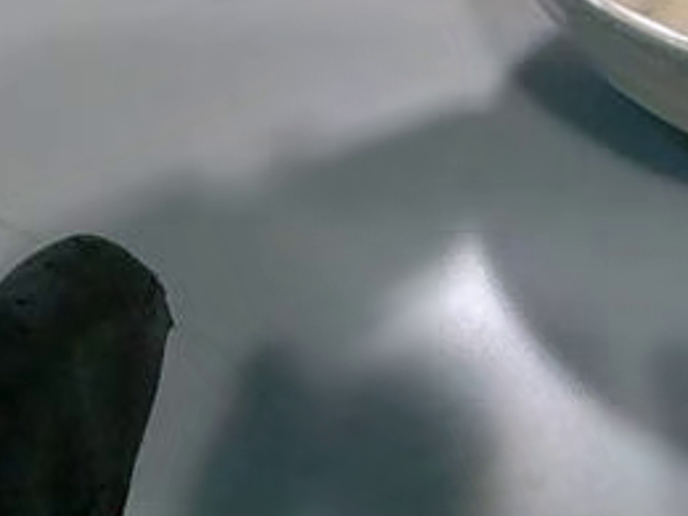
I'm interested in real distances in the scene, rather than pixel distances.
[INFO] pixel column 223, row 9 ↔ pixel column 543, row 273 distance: 125 mm
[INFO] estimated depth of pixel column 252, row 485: 211 mm
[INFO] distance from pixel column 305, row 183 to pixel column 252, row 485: 76 mm
